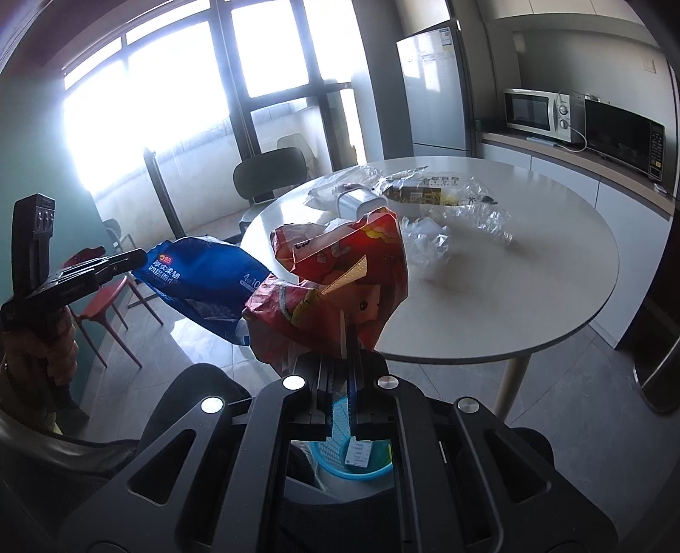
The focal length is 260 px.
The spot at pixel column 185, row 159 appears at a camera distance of 224.6 cm.
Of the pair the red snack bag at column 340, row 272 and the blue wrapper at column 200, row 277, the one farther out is the blue wrapper.
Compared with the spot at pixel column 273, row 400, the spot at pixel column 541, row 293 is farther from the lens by 14.8 cm.
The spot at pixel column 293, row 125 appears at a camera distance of 220.2 cm.
